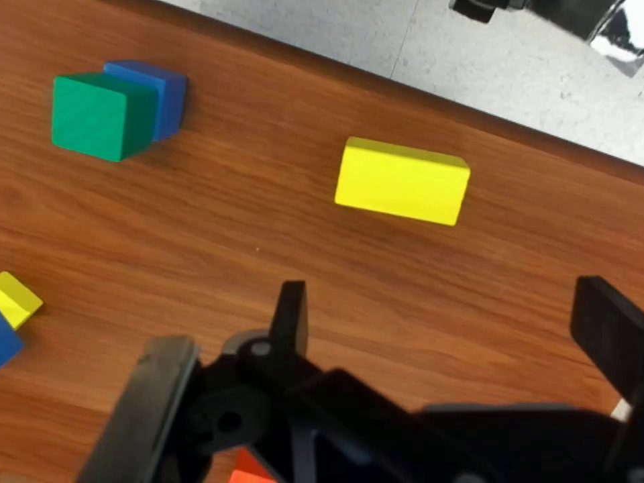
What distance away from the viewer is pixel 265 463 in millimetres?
111

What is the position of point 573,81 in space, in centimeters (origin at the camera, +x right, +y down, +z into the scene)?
(47.7, -30.3, 89.9)

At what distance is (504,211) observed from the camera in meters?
0.260

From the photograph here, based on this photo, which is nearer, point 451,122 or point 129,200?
point 451,122

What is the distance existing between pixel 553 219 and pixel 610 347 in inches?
5.47

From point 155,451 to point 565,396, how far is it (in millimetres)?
283

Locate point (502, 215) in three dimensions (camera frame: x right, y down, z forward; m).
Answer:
(0.098, -0.014, 0.260)

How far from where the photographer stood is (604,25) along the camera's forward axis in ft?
0.627

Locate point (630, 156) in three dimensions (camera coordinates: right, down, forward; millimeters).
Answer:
(611, -169, 933)

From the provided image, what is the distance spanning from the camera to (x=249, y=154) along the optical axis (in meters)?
0.269

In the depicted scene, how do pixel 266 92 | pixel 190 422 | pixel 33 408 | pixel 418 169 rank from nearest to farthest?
pixel 190 422, pixel 418 169, pixel 266 92, pixel 33 408

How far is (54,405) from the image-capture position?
1.141 feet

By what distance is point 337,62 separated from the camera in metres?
0.258

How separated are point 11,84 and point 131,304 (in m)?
0.134

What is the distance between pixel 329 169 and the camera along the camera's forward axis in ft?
0.872

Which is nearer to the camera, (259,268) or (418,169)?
(418,169)

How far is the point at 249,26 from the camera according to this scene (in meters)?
0.989

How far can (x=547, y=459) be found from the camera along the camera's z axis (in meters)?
0.080

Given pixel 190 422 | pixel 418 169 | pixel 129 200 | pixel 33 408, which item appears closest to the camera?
pixel 190 422

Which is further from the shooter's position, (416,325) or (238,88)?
(416,325)

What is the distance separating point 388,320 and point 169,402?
0.679ft

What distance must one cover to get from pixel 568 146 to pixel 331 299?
0.156 meters

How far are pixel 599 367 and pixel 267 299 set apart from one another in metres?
0.194
